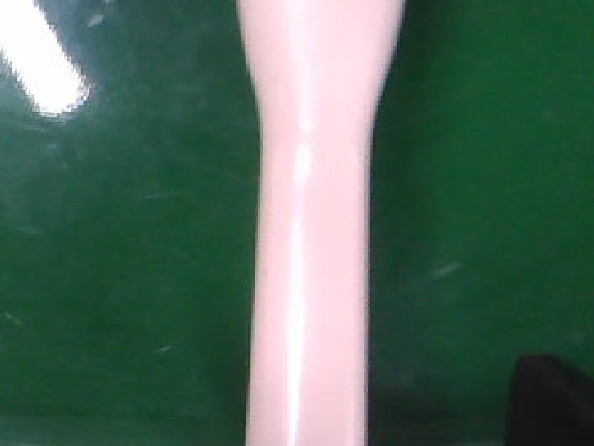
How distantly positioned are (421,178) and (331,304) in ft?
0.26

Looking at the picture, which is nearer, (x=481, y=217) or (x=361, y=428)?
(x=361, y=428)

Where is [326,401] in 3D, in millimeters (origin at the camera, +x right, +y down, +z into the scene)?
(6, 38, 179)

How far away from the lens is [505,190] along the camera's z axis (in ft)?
0.82

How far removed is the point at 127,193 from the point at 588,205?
0.13 m

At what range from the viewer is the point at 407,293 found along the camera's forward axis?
24.8 centimetres

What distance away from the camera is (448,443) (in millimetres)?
248

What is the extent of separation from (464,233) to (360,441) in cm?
8.9

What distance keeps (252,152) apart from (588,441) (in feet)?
0.52

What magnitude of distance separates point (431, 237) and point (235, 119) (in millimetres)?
67

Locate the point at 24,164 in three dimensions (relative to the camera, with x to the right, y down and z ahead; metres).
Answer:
(-0.081, -0.017, 0.242)

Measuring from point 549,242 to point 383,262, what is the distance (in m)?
0.05

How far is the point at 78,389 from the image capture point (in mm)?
250

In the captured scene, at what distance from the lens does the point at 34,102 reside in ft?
0.79

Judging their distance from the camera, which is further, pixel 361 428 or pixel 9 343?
pixel 9 343

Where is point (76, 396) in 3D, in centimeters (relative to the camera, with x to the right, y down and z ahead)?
(-6.7, 5.3, 25.0)

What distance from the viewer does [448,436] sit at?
0.25 meters

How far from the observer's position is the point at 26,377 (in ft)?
0.82

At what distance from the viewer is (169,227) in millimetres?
247

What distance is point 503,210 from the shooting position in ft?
0.82

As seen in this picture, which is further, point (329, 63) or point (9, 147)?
point (9, 147)
